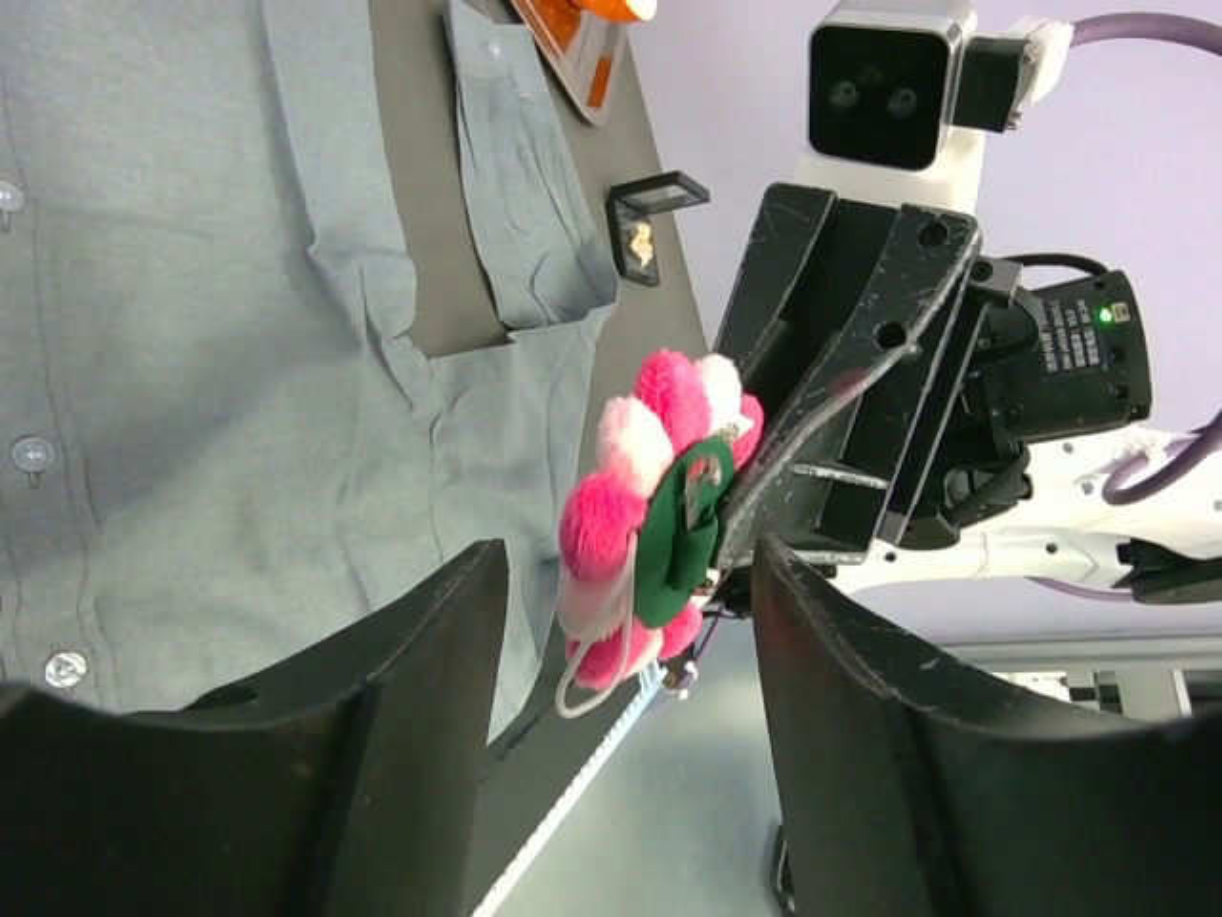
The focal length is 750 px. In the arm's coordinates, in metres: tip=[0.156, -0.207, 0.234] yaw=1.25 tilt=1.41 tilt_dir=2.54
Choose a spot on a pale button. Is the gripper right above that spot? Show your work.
Pale button: pixel (65, 669)
Going straight down, the gripper lands at: (625, 555)
Error right in the image ~ -0.002 m
Error up in the image ~ -0.012 m
Image right, in the arm's axes = (cos(yaw), sin(yaw)) = (cos(1.25), sin(1.25)) = (0.315, 0.949)
Image up, in the arm's axes = (-sin(yaw), cos(yaw)) = (-0.949, 0.315)
Move = error right * image right + error up * image up = -0.002 * (0.315, 0.949) + (-0.012) * (-0.949, 0.315) = (0.011, -0.006) m
Goal = tip + move = (0.156, -0.207) + (0.011, -0.006) = (0.167, -0.213) m
Length of the move = sqrt(0.011**2 + (-0.006)**2) = 0.013 m
Lined up (within 0.02 m)? 0.013 < 0.02, so yes
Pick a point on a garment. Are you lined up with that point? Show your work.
Garment: pixel (264, 467)
Going straight down, the gripper lands at: (625, 555)
Error right in the image ~ 0.045 m, ignoring height (the point only appears left of the landing spot because of the viewpoint)
Error up in the image ~ 0.074 m
Image right, in the arm's axes = (cos(yaw), sin(yaw)) = (cos(1.25), sin(1.25)) = (0.315, 0.949)
Image up, in the arm's axes = (-sin(yaw), cos(yaw)) = (-0.949, 0.315)
Move = error right * image right + error up * image up = 0.045 * (0.315, 0.949) + 0.074 * (-0.949, 0.315) = (-0.056, 0.066) m
Goal = tip + move = (0.156, -0.207) + (-0.056, 0.066) = (0.100, -0.141) m
Length of the move = sqrt((-0.056)**2 + 0.066**2) = 0.087 m
Lined up (within 0.02 m)? 0.087 >= 0.02, so no
